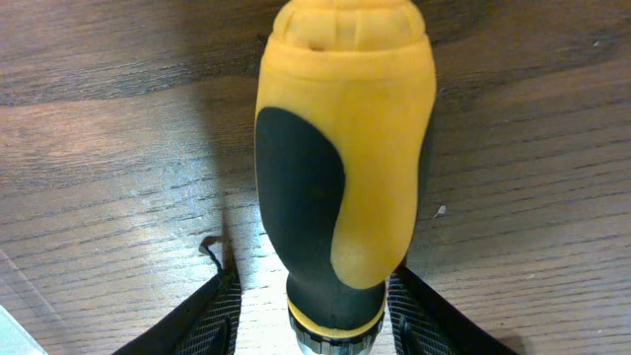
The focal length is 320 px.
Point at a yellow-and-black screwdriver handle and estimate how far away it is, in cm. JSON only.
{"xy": [347, 82], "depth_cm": 4.3}
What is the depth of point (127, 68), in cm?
6.6
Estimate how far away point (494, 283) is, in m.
0.096
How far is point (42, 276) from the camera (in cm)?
9.7
